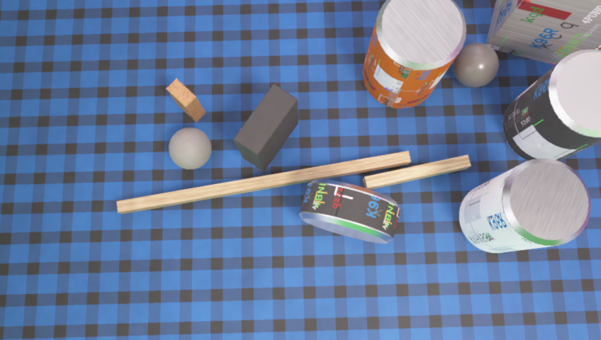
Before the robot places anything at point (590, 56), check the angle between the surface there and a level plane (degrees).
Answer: 1°
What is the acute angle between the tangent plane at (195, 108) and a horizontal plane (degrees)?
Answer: 90°
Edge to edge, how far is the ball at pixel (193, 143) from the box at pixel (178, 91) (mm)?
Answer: 12 mm
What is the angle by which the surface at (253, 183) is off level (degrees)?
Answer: 0°
